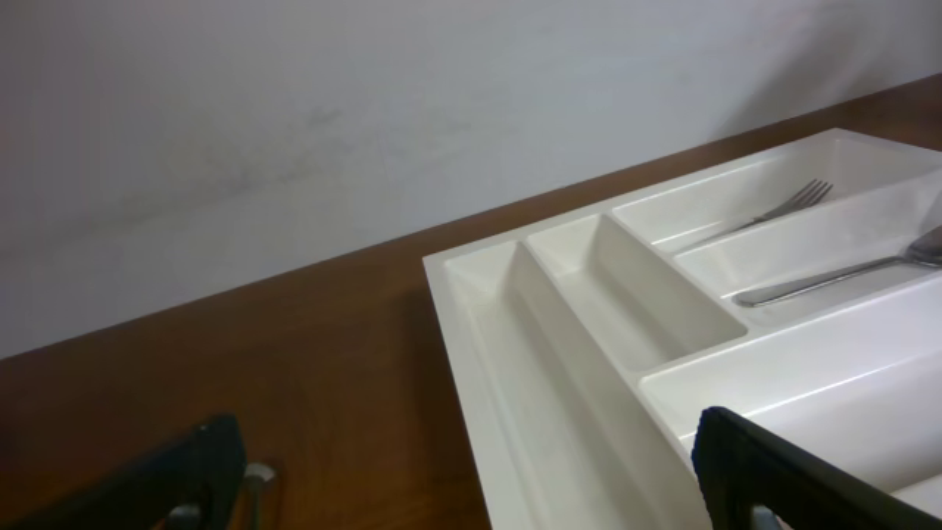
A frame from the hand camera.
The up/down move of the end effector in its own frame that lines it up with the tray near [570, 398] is 15.2 cm down.
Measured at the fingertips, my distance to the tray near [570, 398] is 24.6 cm.
